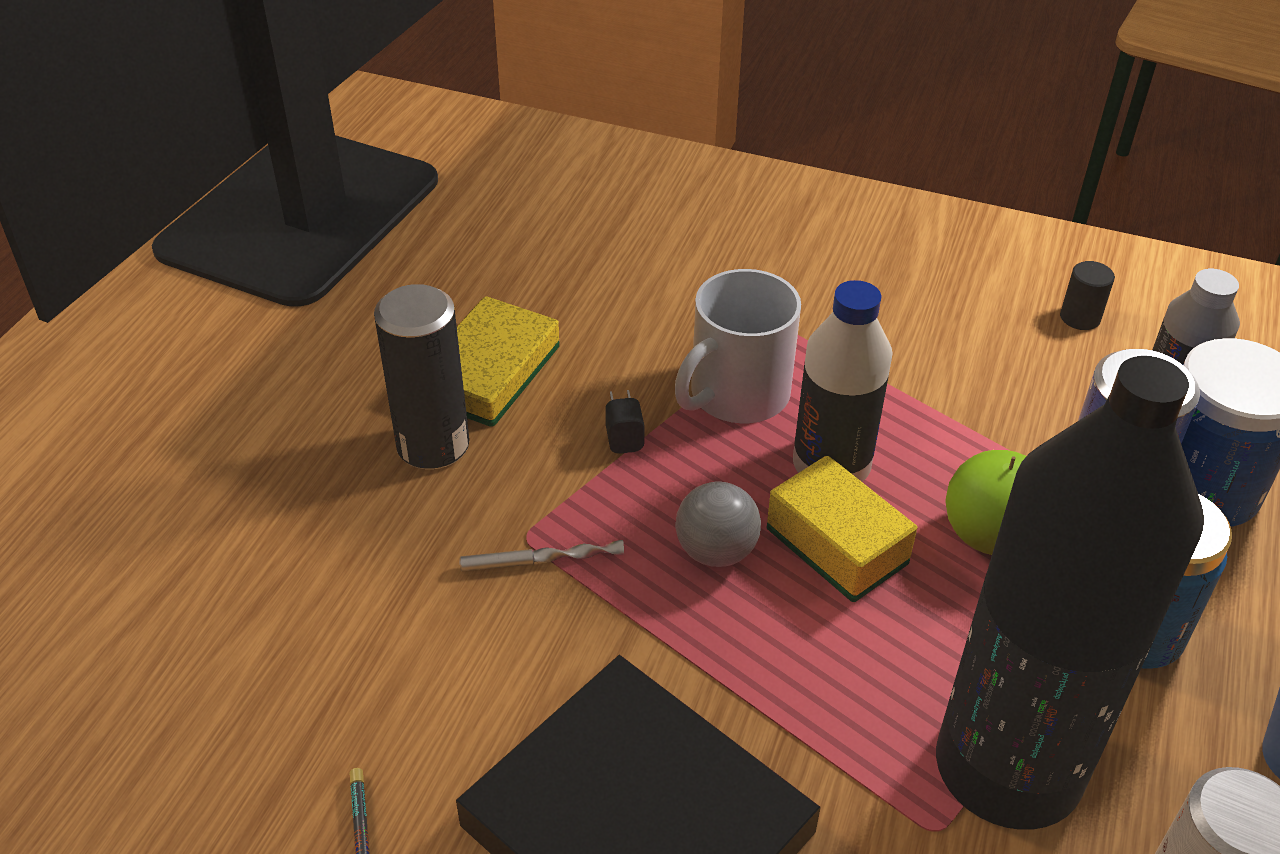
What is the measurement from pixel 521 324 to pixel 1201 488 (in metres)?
0.505

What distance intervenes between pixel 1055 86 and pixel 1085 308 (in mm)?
2298

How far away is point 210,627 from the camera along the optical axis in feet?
2.879

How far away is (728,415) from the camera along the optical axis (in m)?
1.010

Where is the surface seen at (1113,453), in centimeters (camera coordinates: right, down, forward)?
(21.0, 1.2, 60.3)

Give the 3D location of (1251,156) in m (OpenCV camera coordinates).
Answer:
(1.340, -0.593, 2.975)

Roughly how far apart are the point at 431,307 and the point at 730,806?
0.375m

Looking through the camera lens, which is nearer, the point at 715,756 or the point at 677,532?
the point at 715,756

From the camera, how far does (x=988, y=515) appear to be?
2.895 feet

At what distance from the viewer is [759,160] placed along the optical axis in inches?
49.76

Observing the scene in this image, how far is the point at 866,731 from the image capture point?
0.824m

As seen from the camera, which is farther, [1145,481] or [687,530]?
[687,530]

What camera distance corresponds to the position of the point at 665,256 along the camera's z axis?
115.9 cm

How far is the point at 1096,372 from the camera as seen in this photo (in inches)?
34.61

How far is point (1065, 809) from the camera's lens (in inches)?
30.46

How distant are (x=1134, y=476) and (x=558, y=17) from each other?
7.717 ft

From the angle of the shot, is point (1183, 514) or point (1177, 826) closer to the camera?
point (1183, 514)

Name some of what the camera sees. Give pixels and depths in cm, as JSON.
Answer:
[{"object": "sponge", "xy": [501, 355], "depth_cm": 102.6}, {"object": "bottle", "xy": [844, 383], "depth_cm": 89.4}]
